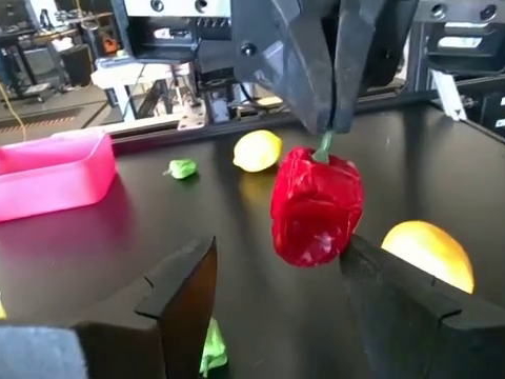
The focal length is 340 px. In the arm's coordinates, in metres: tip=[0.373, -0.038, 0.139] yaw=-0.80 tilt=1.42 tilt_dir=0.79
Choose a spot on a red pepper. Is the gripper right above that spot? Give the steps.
Red pepper: at (318, 206)
Spot straight below the gripper: (283, 252)
Offset right in the image ≈ 0.011 m
Offset up in the image ≈ -0.005 m (measured in the arm's xy plane; from this camera angle, the point appears above the landing spot)
Image right, in the arm's axes = (cos(yaw), sin(yaw)) = (cos(-0.80), sin(-0.80)) = (0.697, -0.717)
Image up, in the arm's axes = (-sin(yaw), cos(yaw)) = (0.717, 0.697)
Move = offset right * image right + offset up * image up = 0.011 * (0.697, -0.717) + (-0.005) * (0.717, 0.697) = (0.004, -0.011) m
New position = tip + move = (0.373, -0.038) + (0.004, -0.011) = (0.377, -0.049) m
Distance to move = sqrt(0.004^2 + (-0.011)^2) = 0.012 m
Lined up (within 0.02 m)? 0.012 < 0.02, so yes
